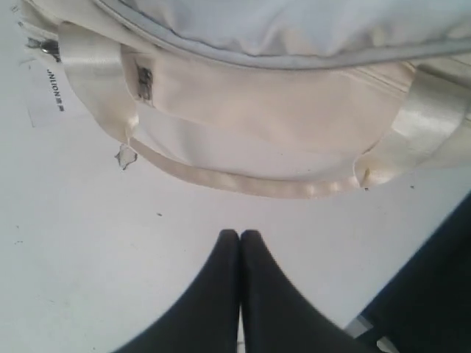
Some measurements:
Operator question: is the small scrap located at <126, 157> on the right of the gripper? Answer: No.
What offset, measured in the gripper's frame, separates the fingertips from the white printed label located at <51, 93>? Report lengths in cm. Answer: Left: 19.2 cm / up: 0.4 cm / forward: 27.9 cm.
What is the lateral distance, with direction, from the gripper tips to the carrying strap located at <243, 183>? Report lengths in cm. Answer: Right: 0.7 cm.
In the direction the gripper is pointing, how far off is the small scrap located at <126, 157>? Report lengths in cm. Answer: Approx. 24.9 cm.
